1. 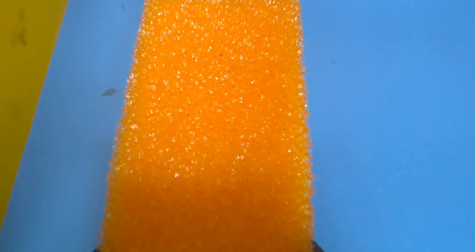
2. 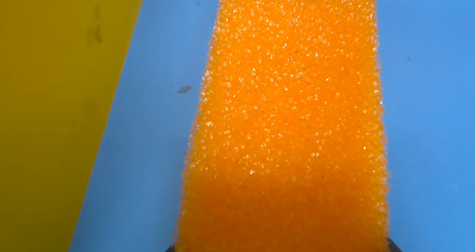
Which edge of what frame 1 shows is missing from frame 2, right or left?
right
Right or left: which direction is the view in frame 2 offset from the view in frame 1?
left
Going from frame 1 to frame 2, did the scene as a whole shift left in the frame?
no
